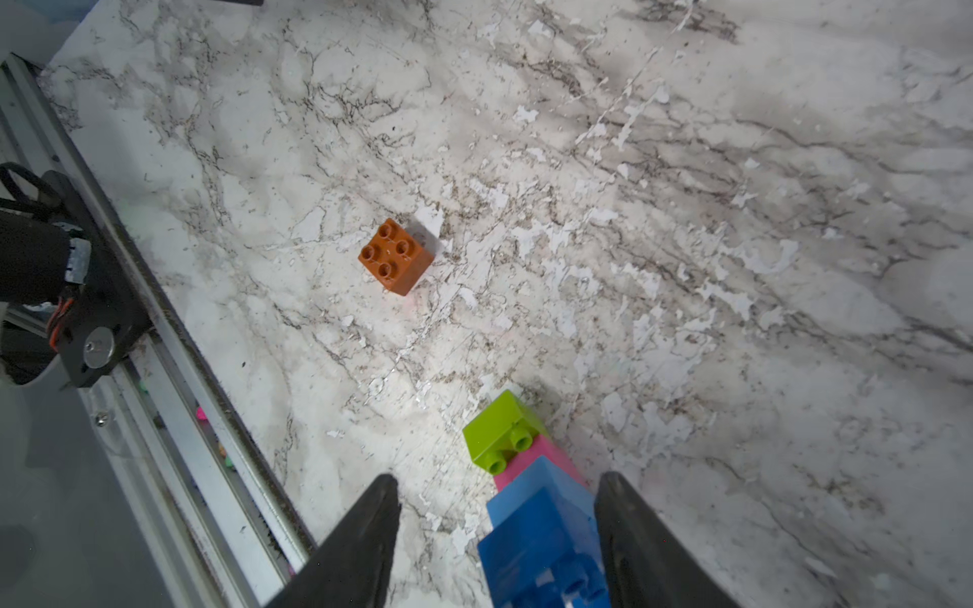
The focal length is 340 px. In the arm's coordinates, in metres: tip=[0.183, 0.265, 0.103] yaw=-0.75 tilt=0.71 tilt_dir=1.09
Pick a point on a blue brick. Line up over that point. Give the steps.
Blue brick: pixel (542, 532)
Going straight down, the gripper lands at: (522, 451)
Gap right in the image ≈ 0.012 m
Gap up in the image ≈ -0.015 m
Image right, in the arm's axes = (cos(yaw), sin(yaw)) = (cos(-0.75), sin(-0.75)) = (0.732, -0.682)
Image up, in the arm's axes = (-sin(yaw), cos(yaw)) = (0.682, 0.732)
Move = gap right × image right + gap up × image up = 0.012 × (0.732, -0.682) + (-0.015) × (0.682, 0.732) = (-0.001, -0.019) m
New position = tip + move = (0.183, 0.265) + (-0.001, -0.019) = (0.182, 0.246) m
Distance to move = √((-0.001)² + (-0.019)²) = 0.019 m
Lined up already (within 0.02 m)? 0.019 < 0.02, so yes
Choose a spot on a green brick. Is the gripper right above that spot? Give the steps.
Green brick: pixel (502, 421)
Going straight down, the gripper lands at: (522, 451)
Gap right in the image ≈ -0.009 m
Gap up in the image ≈ 0.012 m
Image right, in the arm's axes = (cos(yaw), sin(yaw)) = (cos(-0.75), sin(-0.75)) = (0.732, -0.682)
Image up, in the arm's axes = (-sin(yaw), cos(yaw)) = (0.682, 0.732)
Move = gap right × image right + gap up × image up = -0.009 × (0.732, -0.682) + 0.012 × (0.682, 0.732) = (0.002, 0.015) m
New position = tip + move = (0.183, 0.265) + (0.002, 0.015) = (0.185, 0.280) m
Distance to move = √(0.002² + 0.015²) = 0.015 m
Lined up (within 0.02 m)? 0.015 < 0.02, so yes
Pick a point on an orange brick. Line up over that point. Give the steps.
Orange brick: pixel (397, 256)
Going straight down, the gripper lands at: (522, 451)
Gap right in the image ≈ -0.076 m
Gap up in the image ≈ 0.097 m
Image right, in the arm's axes = (cos(yaw), sin(yaw)) = (cos(-0.75), sin(-0.75)) = (0.732, -0.682)
Image up, in the arm's axes = (-sin(yaw), cos(yaw)) = (0.682, 0.732)
Move = gap right × image right + gap up × image up = -0.076 × (0.732, -0.682) + 0.097 × (0.682, 0.732) = (0.011, 0.123) m
New position = tip + move = (0.183, 0.265) + (0.011, 0.123) = (0.194, 0.388) m
Distance to move = √(0.011² + 0.123²) = 0.123 m
Lined up already (within 0.02 m)? 0.123 ≥ 0.02, so no
